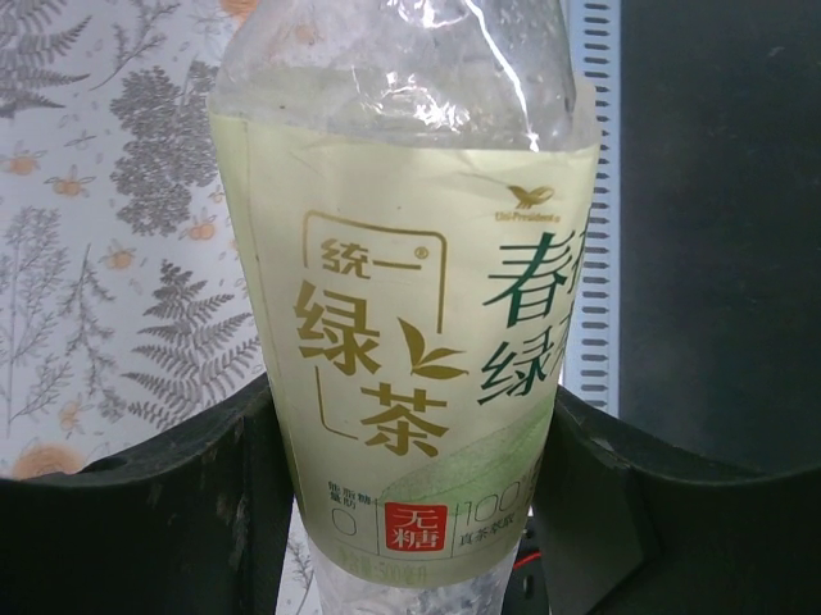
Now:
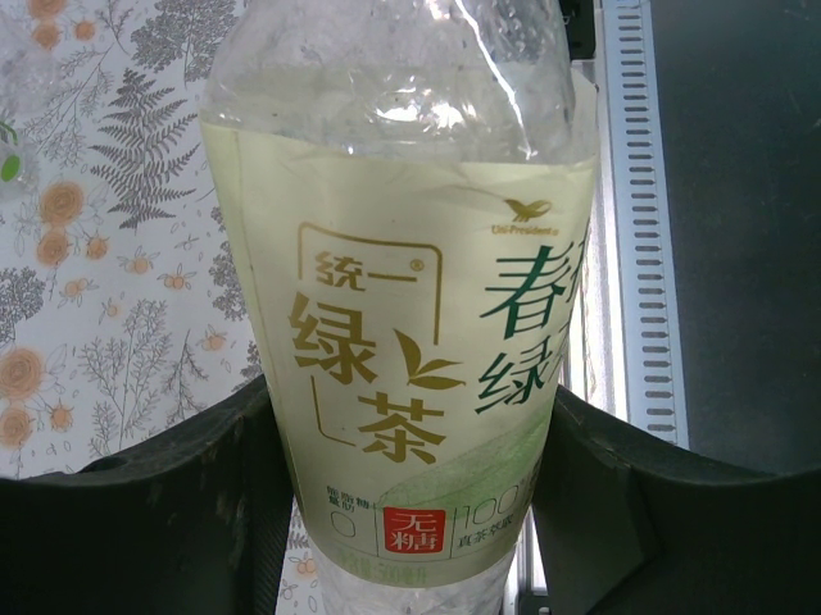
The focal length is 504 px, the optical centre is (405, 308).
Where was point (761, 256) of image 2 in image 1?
[703, 190]
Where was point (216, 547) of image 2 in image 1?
on the gripper
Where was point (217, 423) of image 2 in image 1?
on the gripper
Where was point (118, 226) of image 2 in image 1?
out of view
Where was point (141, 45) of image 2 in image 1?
out of view
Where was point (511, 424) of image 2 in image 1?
moved
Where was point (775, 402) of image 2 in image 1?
[700, 335]
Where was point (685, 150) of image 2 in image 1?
[642, 71]
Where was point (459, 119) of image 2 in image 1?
moved
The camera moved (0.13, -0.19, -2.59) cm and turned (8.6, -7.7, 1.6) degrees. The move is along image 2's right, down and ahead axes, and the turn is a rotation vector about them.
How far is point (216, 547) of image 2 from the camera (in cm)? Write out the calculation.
Same point in image 1: it moves with the camera, so can't triangulate
Estimated depth ~ 8.3 cm
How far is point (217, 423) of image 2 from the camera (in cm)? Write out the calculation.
Same point in image 1: it moves with the camera, so can't triangulate
Estimated depth ~ 9.6 cm
